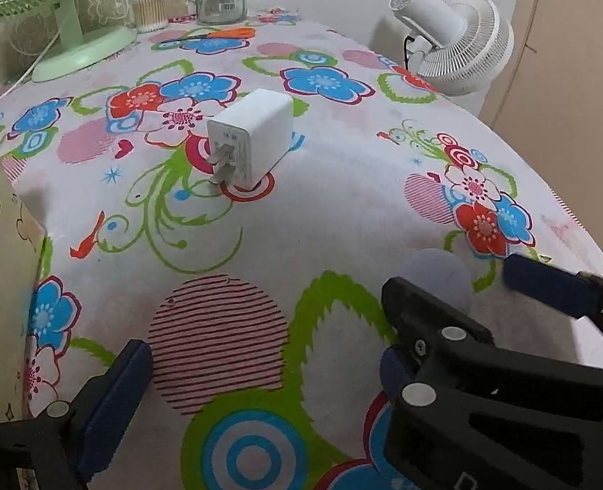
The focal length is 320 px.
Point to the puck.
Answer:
(434, 273)

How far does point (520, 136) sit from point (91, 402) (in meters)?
1.322

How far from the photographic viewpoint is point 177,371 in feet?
0.357

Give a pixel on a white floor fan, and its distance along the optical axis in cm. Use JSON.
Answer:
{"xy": [455, 33], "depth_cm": 52.1}

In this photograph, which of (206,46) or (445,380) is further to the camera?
(206,46)

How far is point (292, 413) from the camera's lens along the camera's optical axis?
0.343ft

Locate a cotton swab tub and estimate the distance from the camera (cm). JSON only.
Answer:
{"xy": [150, 7], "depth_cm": 36.0}

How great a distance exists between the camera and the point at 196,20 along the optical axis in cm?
42.2

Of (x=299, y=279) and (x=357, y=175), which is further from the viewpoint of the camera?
(x=357, y=175)

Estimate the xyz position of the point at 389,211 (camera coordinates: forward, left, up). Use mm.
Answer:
(169, -48, 18)

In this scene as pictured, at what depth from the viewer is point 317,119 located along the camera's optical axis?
22.0cm

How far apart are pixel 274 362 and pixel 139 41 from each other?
1.529 feet

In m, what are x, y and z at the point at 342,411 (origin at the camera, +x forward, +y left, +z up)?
(0.106, -0.016, -0.061)

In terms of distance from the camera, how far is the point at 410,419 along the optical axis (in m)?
0.053

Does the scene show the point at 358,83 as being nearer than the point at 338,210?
No

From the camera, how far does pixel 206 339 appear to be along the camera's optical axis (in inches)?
4.64

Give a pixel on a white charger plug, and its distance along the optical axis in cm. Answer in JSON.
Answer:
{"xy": [251, 143], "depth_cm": 14.7}

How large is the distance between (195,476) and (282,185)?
0.478 ft

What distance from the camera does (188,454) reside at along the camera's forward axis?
9.1 cm

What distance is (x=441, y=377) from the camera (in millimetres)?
66

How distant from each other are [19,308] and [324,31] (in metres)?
0.467
